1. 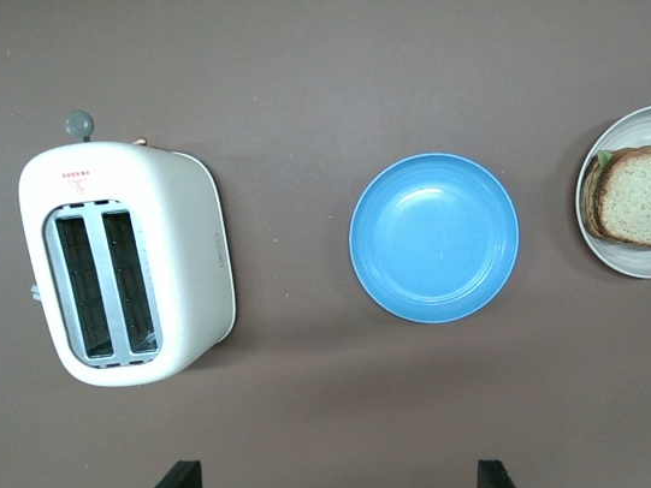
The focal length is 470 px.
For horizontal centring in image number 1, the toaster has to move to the right.
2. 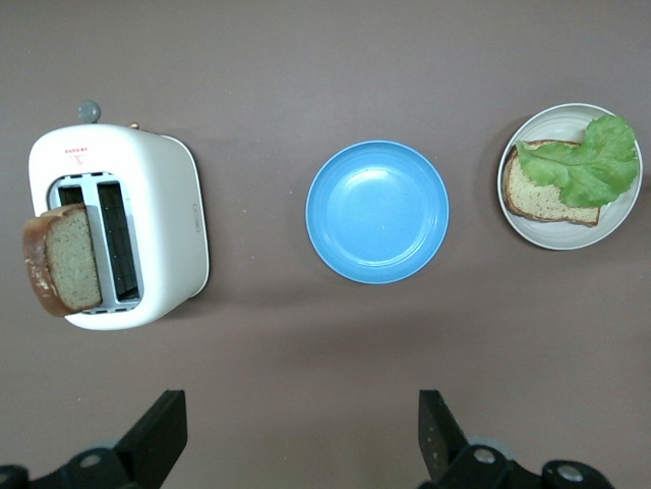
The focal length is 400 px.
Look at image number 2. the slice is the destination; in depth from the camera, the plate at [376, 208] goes closer
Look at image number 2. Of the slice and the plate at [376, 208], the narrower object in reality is the slice.
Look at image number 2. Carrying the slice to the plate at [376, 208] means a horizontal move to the right in the frame.
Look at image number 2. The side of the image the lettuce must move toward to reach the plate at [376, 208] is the left.
